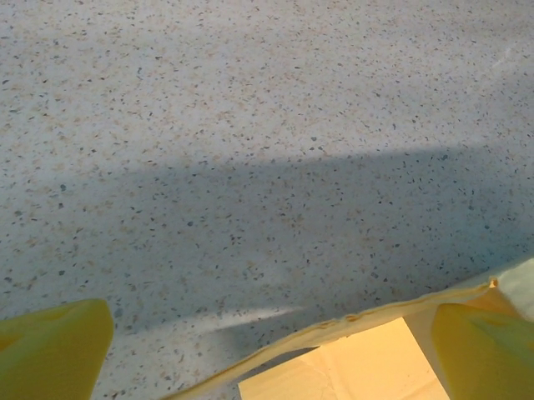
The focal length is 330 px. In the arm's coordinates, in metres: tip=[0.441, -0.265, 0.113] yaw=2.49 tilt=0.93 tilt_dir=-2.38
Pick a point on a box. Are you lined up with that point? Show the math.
Box: at (359, 320)
Where the gripper would land if it went straight down: (235, 334)
Offset right in the image ≈ 0.072 m
Offset up in the image ≈ 0.008 m
Image right, in the arm's axes = (cos(yaw), sin(yaw)) = (cos(2.49), sin(2.49)) = (-0.795, 0.606)
Image up, in the arm's axes = (-sin(yaw), cos(yaw)) = (-0.606, -0.795)
Move = offset right × image right + offset up × image up = 0.072 × (-0.795, 0.606) + 0.008 × (-0.606, -0.795) = (-0.062, 0.037) m
New position = tip + move = (0.441, -0.265) + (-0.062, 0.037) = (0.379, -0.228) m
Distance to move = √((-0.062)² + 0.037²) = 0.072 m
Lined up (within 0.02 m)? 0.072 ≥ 0.02, so no
